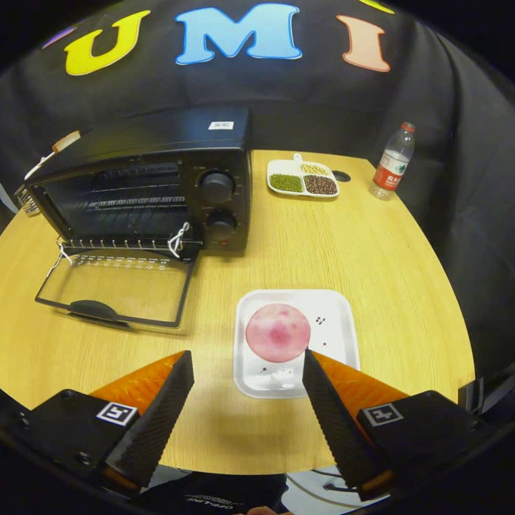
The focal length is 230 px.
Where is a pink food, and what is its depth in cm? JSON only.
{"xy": [277, 332], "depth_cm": 27.9}
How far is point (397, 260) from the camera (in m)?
0.364
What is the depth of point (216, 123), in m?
0.257
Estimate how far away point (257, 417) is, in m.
0.199
